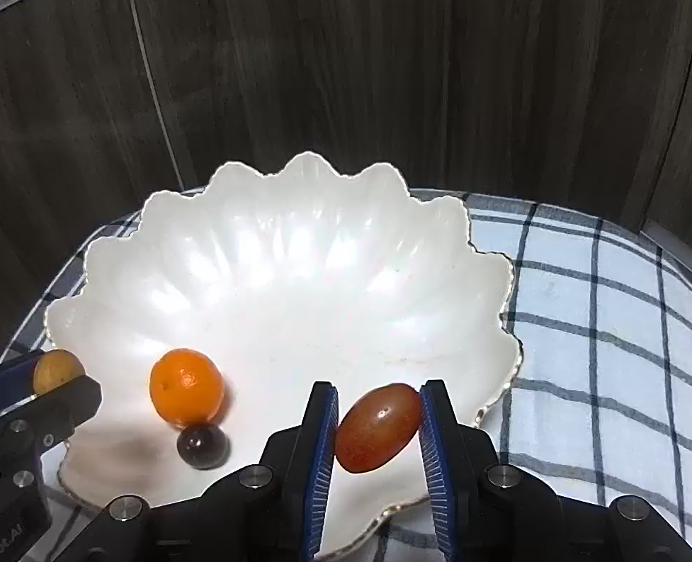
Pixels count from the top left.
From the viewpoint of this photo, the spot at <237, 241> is 33cm away.
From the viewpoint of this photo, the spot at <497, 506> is 7cm away.
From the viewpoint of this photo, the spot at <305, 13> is 48cm away.
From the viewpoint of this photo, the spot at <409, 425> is 11cm away.
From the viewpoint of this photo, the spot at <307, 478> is 8cm away.
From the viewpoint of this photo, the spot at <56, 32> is 34cm away.
